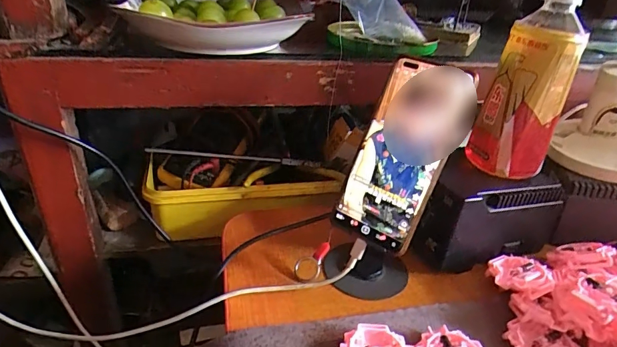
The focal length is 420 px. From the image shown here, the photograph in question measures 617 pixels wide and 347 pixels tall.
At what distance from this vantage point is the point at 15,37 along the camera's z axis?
379 millimetres

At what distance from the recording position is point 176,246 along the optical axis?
1.755ft

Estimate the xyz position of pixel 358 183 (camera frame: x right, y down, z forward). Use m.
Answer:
(0.046, 0.009, 0.384)

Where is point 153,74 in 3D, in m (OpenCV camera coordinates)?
(-0.148, -0.095, 0.401)

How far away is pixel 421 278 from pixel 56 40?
16.20 inches

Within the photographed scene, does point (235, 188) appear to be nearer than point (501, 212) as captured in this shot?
No

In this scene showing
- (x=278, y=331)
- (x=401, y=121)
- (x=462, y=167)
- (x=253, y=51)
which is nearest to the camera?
(x=278, y=331)

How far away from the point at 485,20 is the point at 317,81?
1.365ft

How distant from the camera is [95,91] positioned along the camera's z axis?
0.402 m

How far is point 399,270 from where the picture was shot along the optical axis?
0.417 meters

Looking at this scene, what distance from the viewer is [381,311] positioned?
0.368 meters

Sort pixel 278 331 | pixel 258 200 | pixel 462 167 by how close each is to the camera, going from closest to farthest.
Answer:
pixel 278 331 → pixel 462 167 → pixel 258 200

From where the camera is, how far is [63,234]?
0.465m

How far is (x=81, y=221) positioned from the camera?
0.463 metres

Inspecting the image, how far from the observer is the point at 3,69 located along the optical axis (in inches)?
15.03

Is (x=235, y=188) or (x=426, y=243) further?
(x=235, y=188)

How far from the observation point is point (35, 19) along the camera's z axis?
372 millimetres

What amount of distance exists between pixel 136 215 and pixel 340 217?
0.303 meters

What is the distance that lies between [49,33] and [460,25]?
0.492 metres

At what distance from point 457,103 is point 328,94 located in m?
0.162

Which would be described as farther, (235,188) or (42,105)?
(235,188)

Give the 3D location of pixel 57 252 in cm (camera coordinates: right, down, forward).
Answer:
(-28.4, 9.0, 47.4)

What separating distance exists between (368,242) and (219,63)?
0.232 m
